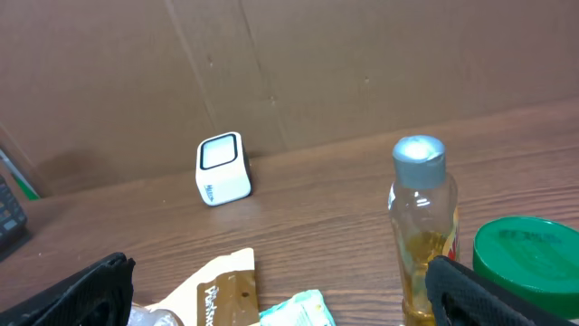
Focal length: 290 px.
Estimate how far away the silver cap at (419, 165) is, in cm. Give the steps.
True size ≈ 3.4 cm
Edges: (418, 135), (420, 188)
Apparent size = √((420 − 418)² + (188 − 135)²) = 53 px
Distance from the camera = focal length × true size / apparent size = 290 × 3.4 / 53 = 18.6 cm
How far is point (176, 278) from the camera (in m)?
0.38
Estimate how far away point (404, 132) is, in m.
0.57
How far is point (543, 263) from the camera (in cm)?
18.0
